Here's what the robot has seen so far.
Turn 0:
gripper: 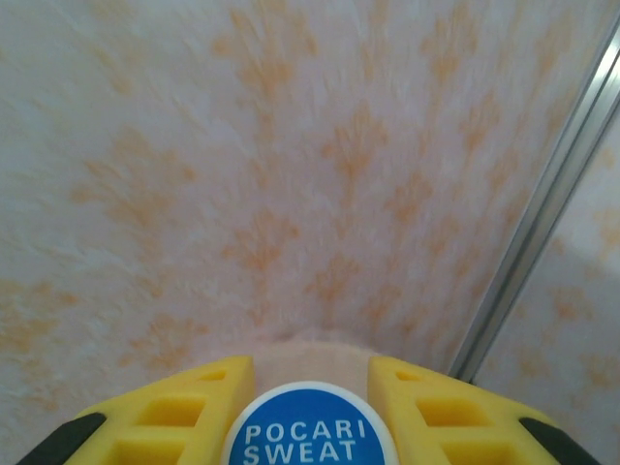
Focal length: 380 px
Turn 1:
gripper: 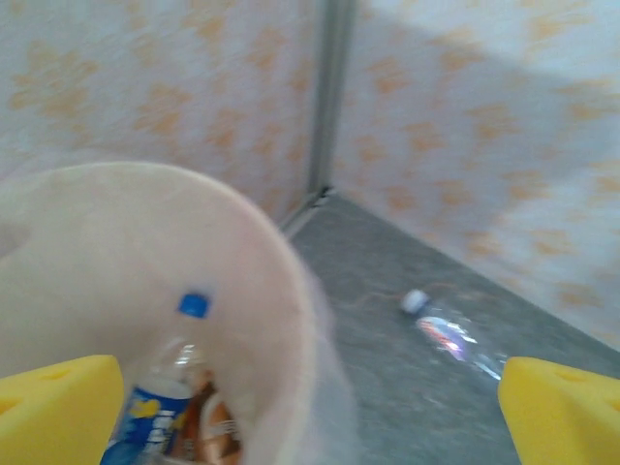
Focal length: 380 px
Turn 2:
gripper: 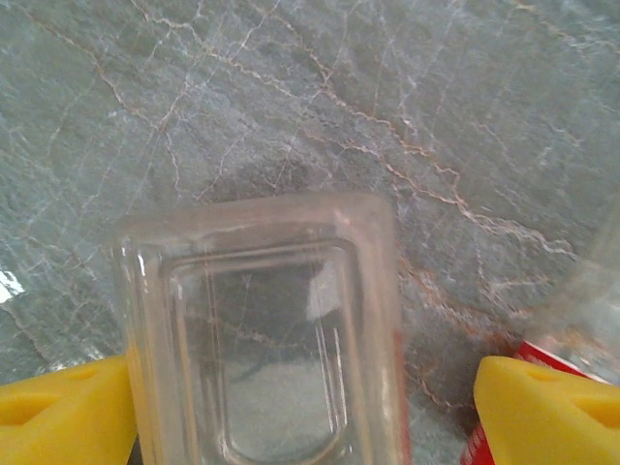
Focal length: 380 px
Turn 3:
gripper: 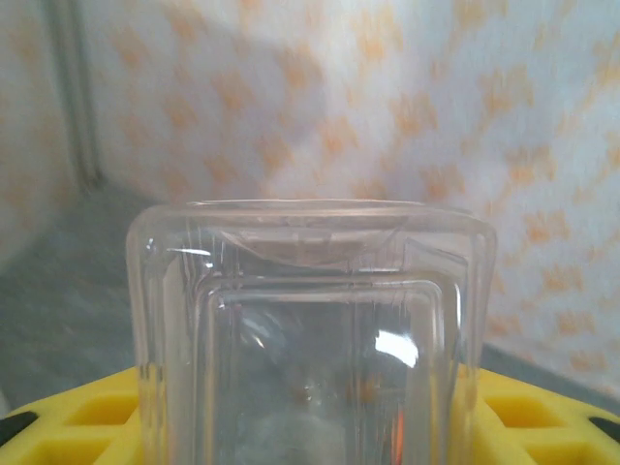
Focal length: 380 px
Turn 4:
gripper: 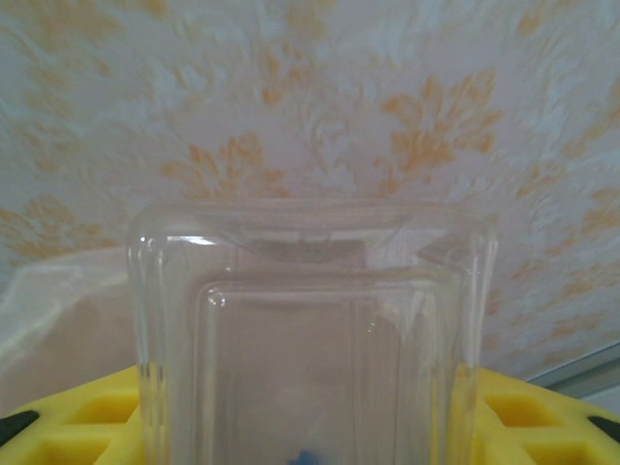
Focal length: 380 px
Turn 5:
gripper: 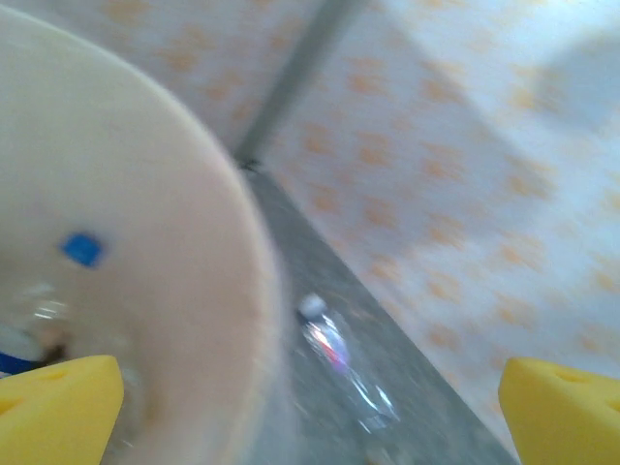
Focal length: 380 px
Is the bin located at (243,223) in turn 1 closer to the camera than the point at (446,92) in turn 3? yep
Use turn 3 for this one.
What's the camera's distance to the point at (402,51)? roughly 39.0 centimetres
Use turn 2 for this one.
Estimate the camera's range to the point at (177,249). roughly 11.8 centimetres
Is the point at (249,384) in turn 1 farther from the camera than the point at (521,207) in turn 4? yep
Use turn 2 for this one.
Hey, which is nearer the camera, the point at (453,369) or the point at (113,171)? the point at (113,171)
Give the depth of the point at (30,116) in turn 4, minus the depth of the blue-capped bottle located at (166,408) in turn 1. -22.9 centimetres
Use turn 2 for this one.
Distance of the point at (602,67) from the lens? roughly 13.3 centimetres
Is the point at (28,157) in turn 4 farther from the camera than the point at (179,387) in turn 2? yep
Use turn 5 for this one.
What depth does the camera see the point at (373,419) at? roughly 50.8 centimetres
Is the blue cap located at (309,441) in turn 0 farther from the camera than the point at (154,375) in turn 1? nope
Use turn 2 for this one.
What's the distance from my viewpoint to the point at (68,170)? roughly 11.5 centimetres
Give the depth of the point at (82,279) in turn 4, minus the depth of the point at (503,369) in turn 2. 7.2 centimetres
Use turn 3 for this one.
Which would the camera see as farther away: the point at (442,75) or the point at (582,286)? the point at (582,286)
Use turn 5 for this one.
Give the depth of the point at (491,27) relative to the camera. roughly 37.2 centimetres
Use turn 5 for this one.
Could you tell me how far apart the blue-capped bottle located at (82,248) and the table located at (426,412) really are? roughly 50.4 centimetres
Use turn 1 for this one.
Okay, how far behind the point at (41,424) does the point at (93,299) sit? roughly 28.7 centimetres
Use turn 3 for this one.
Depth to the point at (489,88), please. roughly 38.9 centimetres
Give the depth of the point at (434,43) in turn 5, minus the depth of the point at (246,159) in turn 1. -8.4 centimetres
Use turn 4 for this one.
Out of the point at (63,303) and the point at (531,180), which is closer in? the point at (63,303)
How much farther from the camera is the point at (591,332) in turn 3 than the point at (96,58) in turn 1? 29.2 centimetres
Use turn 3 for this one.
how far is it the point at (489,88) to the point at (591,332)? roughly 41.1 centimetres
